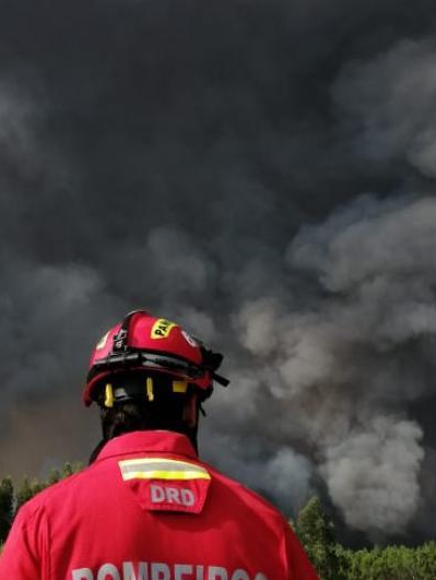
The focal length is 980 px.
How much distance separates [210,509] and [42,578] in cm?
47

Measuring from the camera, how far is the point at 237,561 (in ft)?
8.24

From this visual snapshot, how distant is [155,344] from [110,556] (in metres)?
0.69

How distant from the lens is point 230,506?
2619 mm

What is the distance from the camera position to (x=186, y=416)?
2902 mm

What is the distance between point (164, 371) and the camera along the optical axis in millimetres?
2825

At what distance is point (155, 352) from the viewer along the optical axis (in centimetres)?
284

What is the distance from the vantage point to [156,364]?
9.24 feet

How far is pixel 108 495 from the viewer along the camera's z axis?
96.6 inches

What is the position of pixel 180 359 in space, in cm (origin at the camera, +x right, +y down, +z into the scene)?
(-11, 21, 286)

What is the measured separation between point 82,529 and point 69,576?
0.11 metres

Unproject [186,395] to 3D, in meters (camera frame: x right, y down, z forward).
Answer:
(-0.10, 0.32, 2.88)

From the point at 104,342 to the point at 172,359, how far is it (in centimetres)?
22

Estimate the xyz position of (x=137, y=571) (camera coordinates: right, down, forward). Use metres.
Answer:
(-0.20, 0.68, 2.36)

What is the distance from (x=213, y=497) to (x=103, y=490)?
312mm

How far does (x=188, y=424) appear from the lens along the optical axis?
9.59 ft

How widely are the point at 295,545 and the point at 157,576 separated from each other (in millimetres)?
484

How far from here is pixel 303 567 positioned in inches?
107
